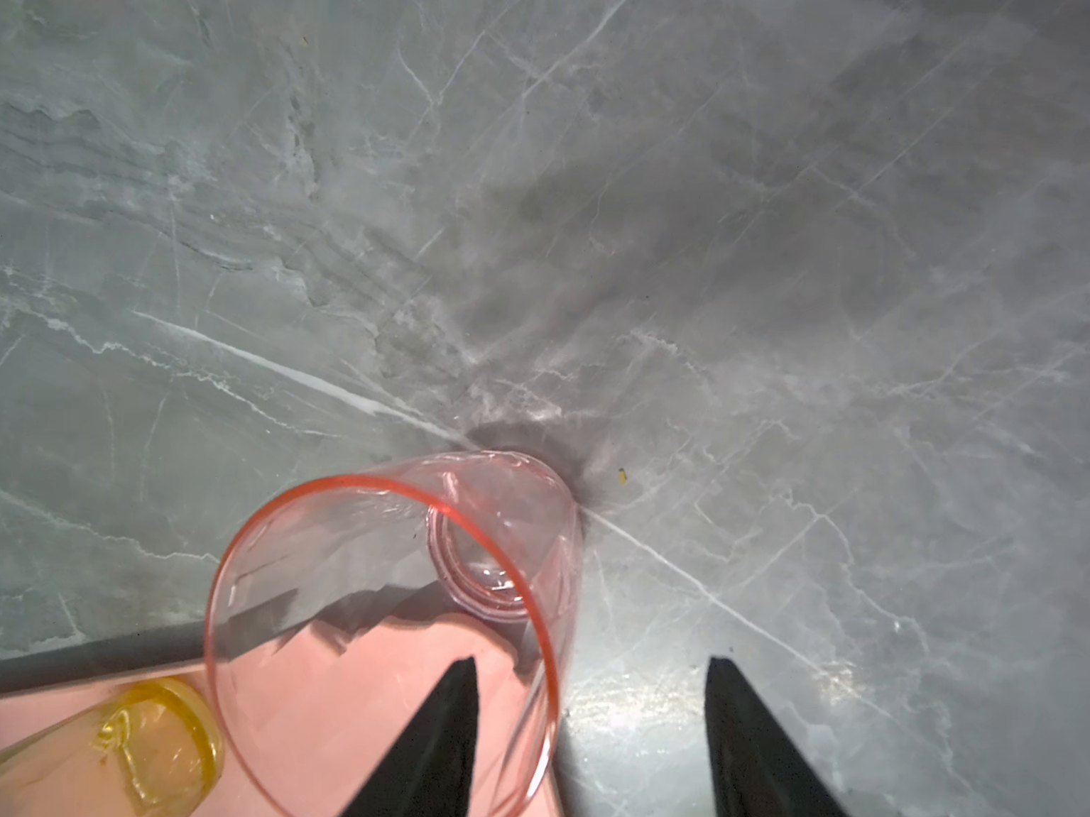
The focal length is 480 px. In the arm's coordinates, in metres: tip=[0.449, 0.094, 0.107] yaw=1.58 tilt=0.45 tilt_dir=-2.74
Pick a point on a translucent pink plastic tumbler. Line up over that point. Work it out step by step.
Translucent pink plastic tumbler: at (411, 566)
Spot straight below the gripper: (623, 542)
Offset right in the picture: about -0.086 m
Offset up in the picture: about -0.012 m
Picture right, in the arm's axes = (cos(yaw), sin(yaw)) = (cos(1.58), sin(1.58)) = (-0.009, 1.000)
Picture up, in the arm's axes = (-sin(yaw), cos(yaw)) = (-1.000, -0.009)
Move = offset right * picture right + offset up * picture up = -0.086 * (-0.009, 1.000) + (-0.012) * (-1.000, -0.009) = (0.013, -0.086) m
Goal = tip + move = (0.449, 0.094) + (0.013, -0.086) = (0.462, 0.008) m
Distance to move = sqrt(0.013^2 + (-0.086)^2) = 0.087 m
Lined up before the move (within 0.02 m)? 0.087 >= 0.02, so no
